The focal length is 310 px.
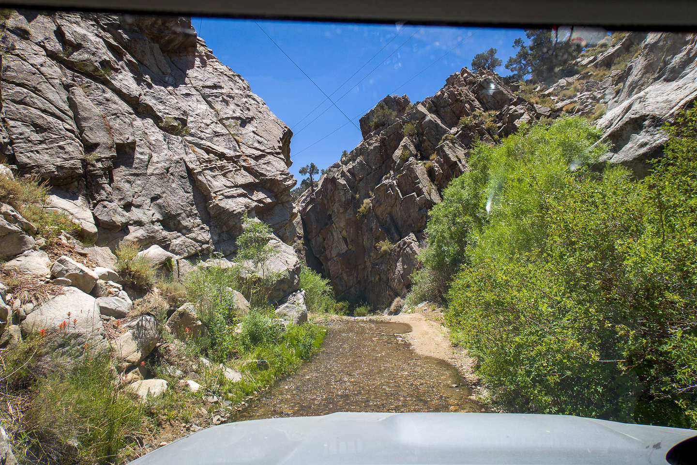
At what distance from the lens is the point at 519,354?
582 centimetres

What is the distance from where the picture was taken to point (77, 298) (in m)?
6.15

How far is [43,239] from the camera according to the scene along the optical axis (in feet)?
24.3

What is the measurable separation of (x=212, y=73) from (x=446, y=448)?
2661cm

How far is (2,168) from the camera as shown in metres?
7.93

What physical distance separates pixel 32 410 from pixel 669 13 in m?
7.80

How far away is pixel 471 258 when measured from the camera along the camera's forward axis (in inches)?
455

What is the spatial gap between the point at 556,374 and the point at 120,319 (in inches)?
342

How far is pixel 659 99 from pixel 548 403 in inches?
495

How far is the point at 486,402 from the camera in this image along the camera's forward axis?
7328mm

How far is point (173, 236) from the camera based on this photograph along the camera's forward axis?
13.9 metres

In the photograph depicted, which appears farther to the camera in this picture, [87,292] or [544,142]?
[544,142]

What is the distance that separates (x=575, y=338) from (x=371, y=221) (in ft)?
130

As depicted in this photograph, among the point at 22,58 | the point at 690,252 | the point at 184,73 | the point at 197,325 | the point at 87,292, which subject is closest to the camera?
the point at 690,252

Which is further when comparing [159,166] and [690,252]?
[159,166]

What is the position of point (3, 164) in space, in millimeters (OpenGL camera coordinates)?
(-9360, 1843, -8531)

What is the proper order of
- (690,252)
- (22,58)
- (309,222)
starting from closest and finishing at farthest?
(690,252)
(22,58)
(309,222)

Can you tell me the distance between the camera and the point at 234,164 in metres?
19.2

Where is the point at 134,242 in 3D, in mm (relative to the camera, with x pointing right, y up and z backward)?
(-8069, -392, -11859)

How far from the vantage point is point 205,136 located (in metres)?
18.9

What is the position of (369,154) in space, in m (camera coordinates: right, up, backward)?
(2.99, 11.35, -45.69)

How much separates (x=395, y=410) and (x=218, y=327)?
18.2ft
